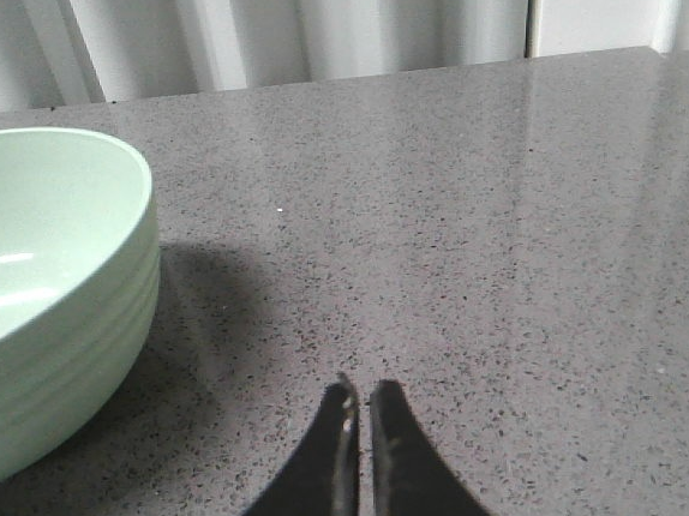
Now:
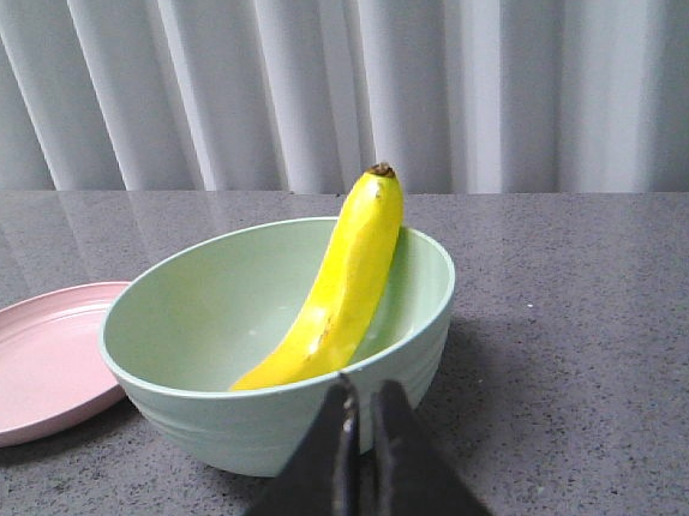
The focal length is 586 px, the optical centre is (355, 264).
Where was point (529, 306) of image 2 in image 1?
[279, 211]
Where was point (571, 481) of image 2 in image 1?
hidden
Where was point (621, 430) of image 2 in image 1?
[373, 331]
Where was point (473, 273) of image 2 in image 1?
[217, 182]
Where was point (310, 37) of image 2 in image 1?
out of view
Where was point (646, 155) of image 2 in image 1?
[388, 32]
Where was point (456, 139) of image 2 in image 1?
[187, 28]
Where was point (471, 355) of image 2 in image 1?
[214, 279]
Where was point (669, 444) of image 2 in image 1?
[420, 336]
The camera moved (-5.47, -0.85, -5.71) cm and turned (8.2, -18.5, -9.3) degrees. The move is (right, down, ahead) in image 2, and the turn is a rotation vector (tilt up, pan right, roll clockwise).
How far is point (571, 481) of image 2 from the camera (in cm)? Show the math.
In image 1: hidden, so can't triangulate
Depth ≈ 30.2 cm
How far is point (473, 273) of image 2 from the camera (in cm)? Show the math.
In image 1: (217, 182)
Lens distortion: small
Corrected for the turn = (217, 182) rotated by (-8.2, 18.5, 9.3) degrees = (417, 262)
Disparity in x = 417 − 473 = -56 px
Pixels from centre = 417 − 355 = 62 px
Depth = (focal length × move right − pixels from centre × move ahead) / disparity = (586 × (-5.47) − 62 × (-5.71)) / (-56) = (-3205.42 − (-354.02)) / (-56) = -2851.4 / (-56) = 50.9 cm
